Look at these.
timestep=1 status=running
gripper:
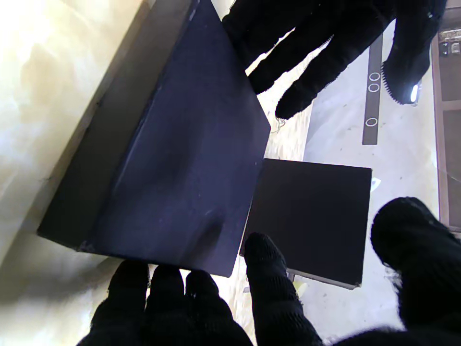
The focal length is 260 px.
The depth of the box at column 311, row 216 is 33.3 cm.
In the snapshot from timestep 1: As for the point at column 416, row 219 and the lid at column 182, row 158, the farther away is the lid at column 182, row 158.
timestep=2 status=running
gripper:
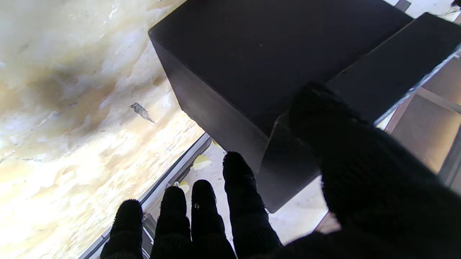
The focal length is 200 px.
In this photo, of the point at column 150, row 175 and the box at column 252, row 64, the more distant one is the point at column 150, row 175.
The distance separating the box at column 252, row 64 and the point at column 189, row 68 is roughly 4.2 cm.
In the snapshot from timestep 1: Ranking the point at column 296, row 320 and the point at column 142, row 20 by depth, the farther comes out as the point at column 142, row 20.
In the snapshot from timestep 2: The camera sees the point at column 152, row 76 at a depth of 18.4 cm.
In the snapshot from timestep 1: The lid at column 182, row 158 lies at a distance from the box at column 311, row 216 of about 25.6 cm.
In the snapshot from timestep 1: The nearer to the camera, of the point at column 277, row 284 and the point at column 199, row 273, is the point at column 277, row 284.
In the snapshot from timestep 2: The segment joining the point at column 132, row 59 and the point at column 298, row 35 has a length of 12.5 cm.
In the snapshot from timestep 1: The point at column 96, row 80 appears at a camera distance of 13.1 cm.
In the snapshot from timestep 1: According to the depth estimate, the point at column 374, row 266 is 59.0 cm from the camera.
